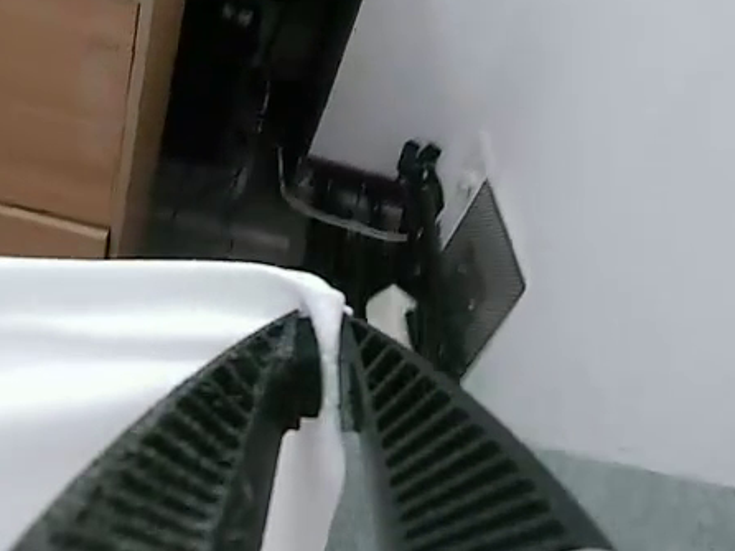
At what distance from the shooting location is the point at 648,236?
0.81m

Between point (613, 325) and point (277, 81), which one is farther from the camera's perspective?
point (277, 81)

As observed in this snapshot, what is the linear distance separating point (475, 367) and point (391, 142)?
551mm

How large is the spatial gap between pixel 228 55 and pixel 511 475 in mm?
1494

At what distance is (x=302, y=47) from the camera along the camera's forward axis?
4.888 feet

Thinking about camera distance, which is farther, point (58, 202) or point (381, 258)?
point (381, 258)

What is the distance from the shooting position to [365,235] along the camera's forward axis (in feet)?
4.91

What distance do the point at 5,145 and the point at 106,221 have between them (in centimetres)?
17.2

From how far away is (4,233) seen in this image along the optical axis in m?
1.10

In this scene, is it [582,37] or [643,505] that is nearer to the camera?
[643,505]

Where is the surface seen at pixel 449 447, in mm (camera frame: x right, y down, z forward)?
(11, 23, 100)

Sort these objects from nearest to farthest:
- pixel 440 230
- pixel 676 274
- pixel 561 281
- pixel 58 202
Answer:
pixel 676 274, pixel 561 281, pixel 58 202, pixel 440 230

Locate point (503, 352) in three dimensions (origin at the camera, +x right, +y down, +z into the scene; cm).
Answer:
(19.3, 10.9, 107.6)

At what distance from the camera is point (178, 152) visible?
1602 mm

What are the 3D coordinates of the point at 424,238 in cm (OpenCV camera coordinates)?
(10.6, -7.0, 140.0)

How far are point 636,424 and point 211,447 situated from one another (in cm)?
75.9

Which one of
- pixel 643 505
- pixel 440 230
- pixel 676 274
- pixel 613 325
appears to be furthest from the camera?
pixel 440 230

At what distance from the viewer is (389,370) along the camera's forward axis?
4.72 inches

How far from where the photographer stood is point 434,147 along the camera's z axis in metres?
1.50

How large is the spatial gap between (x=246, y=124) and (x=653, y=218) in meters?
0.99

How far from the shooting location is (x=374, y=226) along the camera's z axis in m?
1.51

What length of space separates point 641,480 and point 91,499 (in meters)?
0.40

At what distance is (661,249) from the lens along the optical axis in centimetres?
78.2
